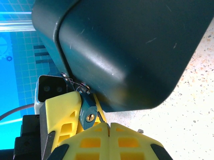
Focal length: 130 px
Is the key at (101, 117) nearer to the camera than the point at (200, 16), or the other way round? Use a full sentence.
In the depth comparison of the point at (200, 16) and the key at (101, 117), the closer one is the point at (200, 16).
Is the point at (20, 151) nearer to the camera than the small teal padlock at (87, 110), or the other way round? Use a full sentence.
In the depth comparison of the small teal padlock at (87, 110) and the point at (20, 151), the closer one is the small teal padlock at (87, 110).
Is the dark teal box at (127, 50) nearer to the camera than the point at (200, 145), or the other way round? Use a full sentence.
In the depth comparison of the point at (200, 145) and the dark teal box at (127, 50), the closer one is the dark teal box at (127, 50).
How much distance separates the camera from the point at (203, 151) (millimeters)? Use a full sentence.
The range from the camera to the point at (203, 151) is 157 millimeters.
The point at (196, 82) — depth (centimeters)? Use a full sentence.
The point at (196, 82) is at a depth of 15.1 centimeters.
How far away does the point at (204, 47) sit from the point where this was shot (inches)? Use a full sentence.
The point at (204, 47) appears at a camera distance of 5.4 inches.
